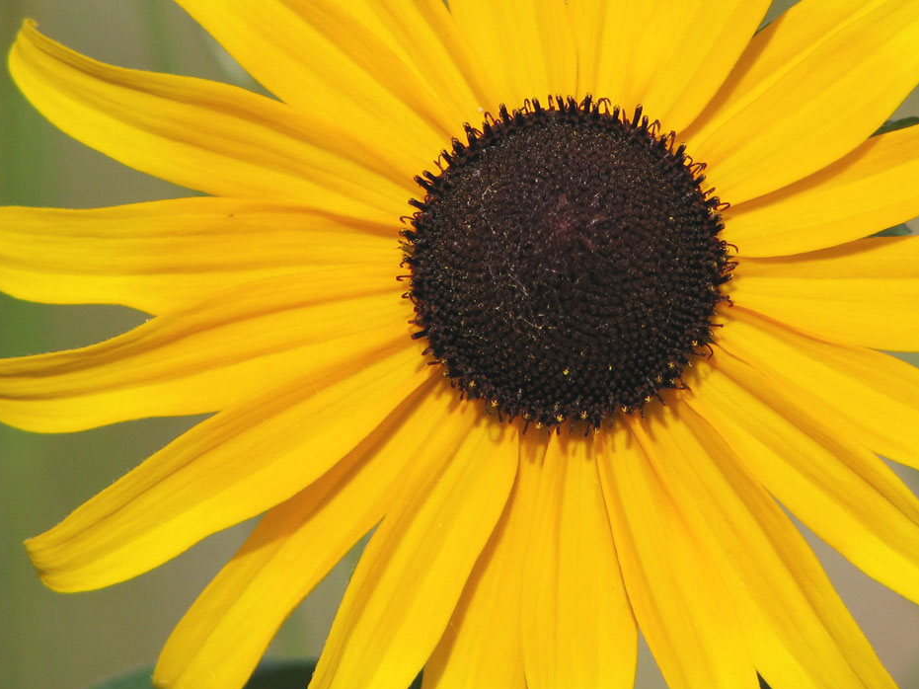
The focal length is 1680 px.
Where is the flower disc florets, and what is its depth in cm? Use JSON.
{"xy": [565, 261], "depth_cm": 9.1}
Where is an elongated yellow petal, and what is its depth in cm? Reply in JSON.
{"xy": [162, 251], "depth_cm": 9.4}
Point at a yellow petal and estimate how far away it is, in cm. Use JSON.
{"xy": [194, 354], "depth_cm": 9.3}
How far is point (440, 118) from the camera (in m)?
0.097
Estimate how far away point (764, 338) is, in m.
0.095
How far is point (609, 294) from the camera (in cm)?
9.2
